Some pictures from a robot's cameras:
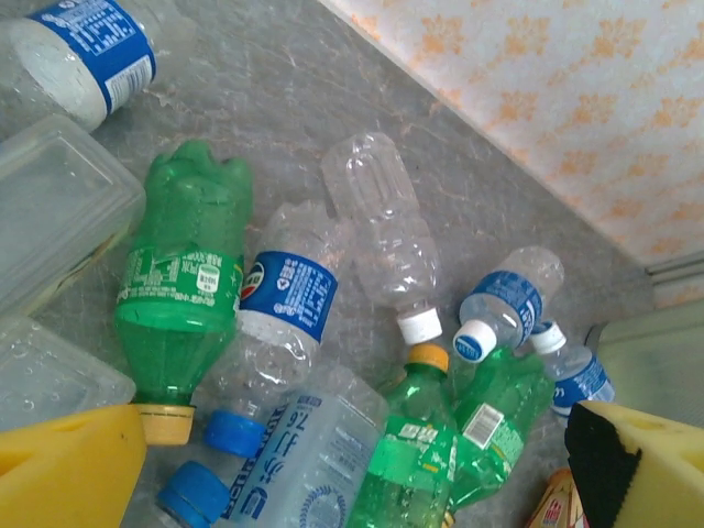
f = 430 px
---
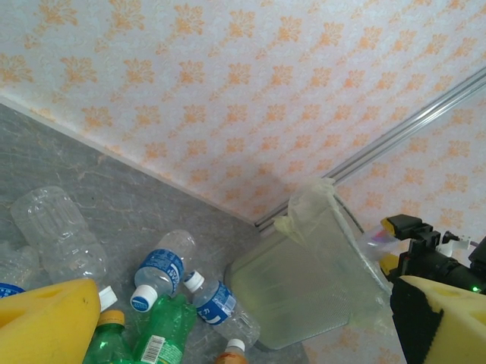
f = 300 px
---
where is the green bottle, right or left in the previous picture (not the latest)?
Left
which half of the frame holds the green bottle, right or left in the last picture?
Left
